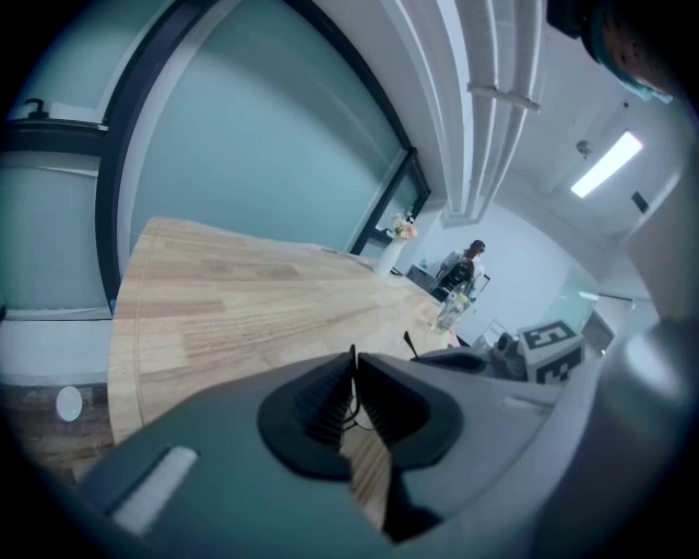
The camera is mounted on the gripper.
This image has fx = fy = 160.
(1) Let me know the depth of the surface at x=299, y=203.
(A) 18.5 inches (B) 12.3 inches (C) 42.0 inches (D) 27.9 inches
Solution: C
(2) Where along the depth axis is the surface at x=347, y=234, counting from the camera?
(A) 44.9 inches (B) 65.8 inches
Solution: B
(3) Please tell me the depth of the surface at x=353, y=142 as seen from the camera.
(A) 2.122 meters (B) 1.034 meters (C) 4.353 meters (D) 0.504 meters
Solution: B
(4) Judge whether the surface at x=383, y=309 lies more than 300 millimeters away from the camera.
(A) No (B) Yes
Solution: B
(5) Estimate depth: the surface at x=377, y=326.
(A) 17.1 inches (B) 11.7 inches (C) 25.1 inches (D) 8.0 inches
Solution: A
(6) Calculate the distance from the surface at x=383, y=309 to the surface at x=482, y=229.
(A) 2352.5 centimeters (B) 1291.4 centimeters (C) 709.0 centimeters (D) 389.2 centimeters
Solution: D
